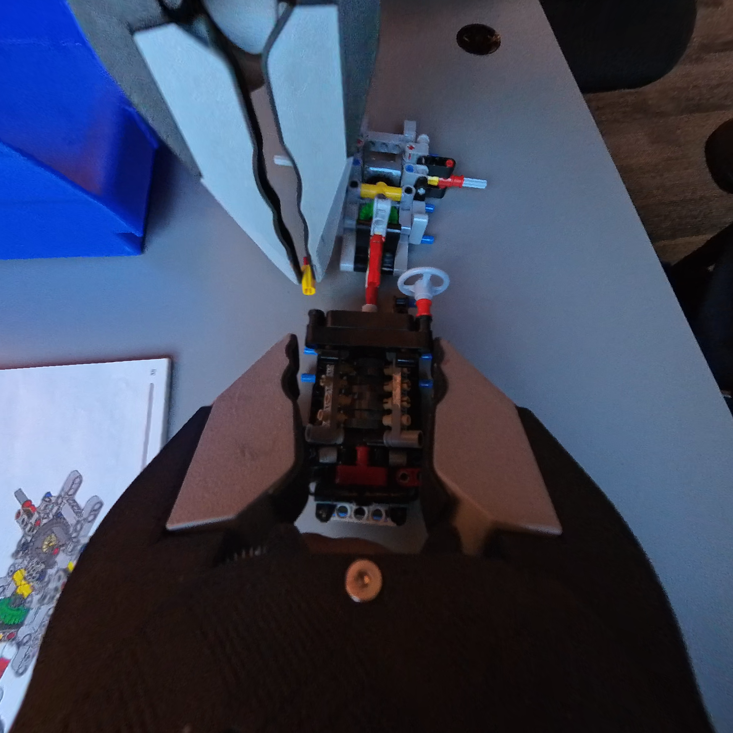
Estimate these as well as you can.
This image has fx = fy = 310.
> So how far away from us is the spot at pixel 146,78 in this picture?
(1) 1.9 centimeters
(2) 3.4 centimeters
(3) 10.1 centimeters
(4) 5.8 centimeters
3
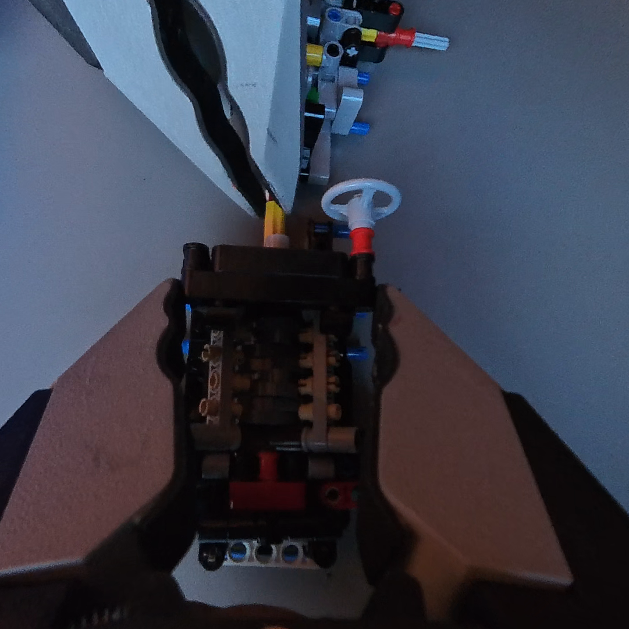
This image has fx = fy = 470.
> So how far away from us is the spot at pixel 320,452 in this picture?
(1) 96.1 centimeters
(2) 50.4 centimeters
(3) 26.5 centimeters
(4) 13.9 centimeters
4
